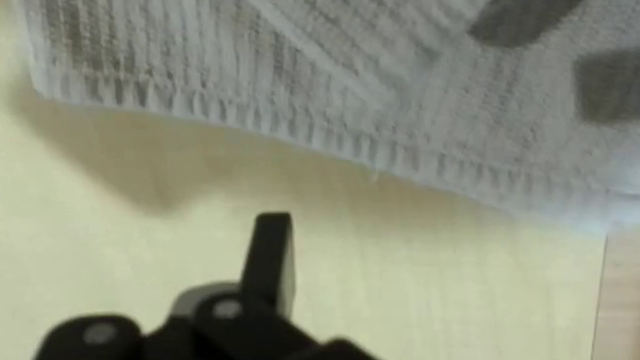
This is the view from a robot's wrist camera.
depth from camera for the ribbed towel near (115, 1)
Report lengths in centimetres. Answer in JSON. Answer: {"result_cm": 23.7}
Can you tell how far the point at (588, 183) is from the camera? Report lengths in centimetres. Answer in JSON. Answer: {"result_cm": 23.8}
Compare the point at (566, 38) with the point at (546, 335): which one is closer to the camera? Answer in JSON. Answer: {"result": "point at (566, 38)"}
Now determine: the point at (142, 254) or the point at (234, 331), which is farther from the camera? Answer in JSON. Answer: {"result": "point at (142, 254)"}
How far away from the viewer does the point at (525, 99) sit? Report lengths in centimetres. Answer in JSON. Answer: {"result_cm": 22.6}
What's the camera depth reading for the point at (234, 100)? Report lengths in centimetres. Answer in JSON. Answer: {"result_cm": 25.1}
